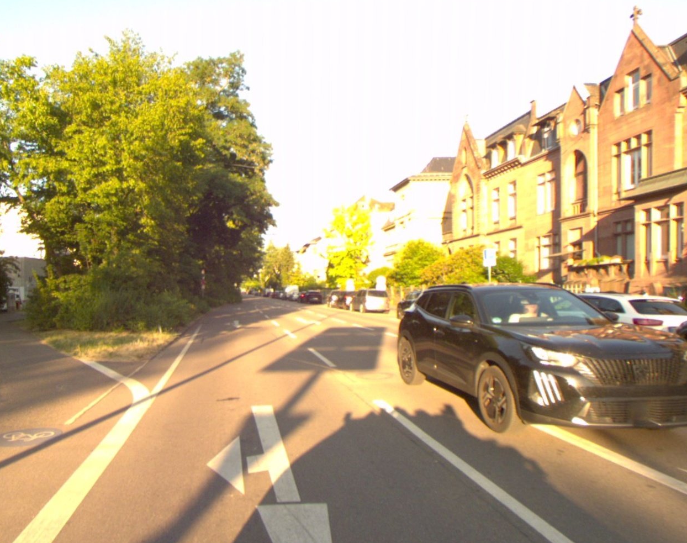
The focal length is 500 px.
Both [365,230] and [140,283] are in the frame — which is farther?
[365,230]

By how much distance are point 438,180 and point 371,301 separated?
29.8 meters

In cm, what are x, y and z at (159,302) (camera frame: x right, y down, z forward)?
(-768, 126, 1960)

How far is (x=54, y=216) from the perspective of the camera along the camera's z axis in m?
16.9

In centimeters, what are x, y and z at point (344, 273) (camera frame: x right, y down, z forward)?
(-66, 37, 7304)

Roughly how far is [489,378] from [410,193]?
55100 mm

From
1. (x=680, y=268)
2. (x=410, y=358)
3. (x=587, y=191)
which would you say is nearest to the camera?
(x=410, y=358)

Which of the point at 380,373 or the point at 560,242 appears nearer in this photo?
the point at 380,373

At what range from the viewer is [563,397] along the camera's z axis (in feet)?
16.0

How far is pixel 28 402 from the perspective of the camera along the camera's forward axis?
6886mm

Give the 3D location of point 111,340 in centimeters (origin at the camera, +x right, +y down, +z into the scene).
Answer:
(-722, 212, 1432)

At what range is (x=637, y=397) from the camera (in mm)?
5008

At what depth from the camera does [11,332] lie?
57.9ft

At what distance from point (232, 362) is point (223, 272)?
49.7 metres

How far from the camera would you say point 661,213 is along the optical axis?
25134 mm

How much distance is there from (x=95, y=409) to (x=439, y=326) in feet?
16.5

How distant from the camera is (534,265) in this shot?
3757 cm

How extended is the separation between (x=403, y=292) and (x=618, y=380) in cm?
3970

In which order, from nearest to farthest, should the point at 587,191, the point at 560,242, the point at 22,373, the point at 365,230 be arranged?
the point at 22,373 → the point at 587,191 → the point at 560,242 → the point at 365,230

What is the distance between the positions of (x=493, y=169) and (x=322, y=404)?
3767 centimetres

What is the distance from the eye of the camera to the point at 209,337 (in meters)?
17.1

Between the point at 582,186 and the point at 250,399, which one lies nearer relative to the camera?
the point at 250,399

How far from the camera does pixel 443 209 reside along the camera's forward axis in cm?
5972
